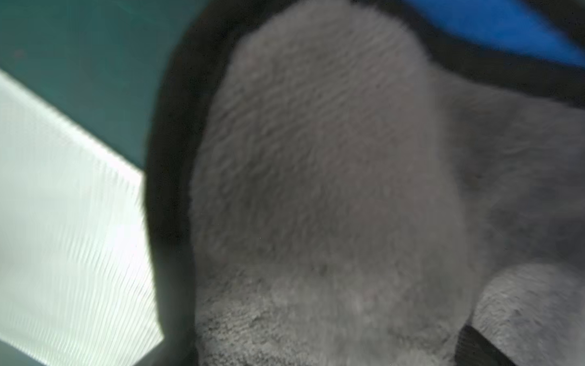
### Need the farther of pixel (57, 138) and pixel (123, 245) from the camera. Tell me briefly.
The farther one is pixel (123, 245).

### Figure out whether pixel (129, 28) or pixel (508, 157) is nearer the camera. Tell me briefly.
Pixel (508, 157) is nearer the lens.

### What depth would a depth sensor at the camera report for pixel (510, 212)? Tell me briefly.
I'd estimate 0.097 m.

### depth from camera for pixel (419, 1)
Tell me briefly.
Roughly 0.083 m.

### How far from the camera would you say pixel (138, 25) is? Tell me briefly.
Estimated at 0.115 m.

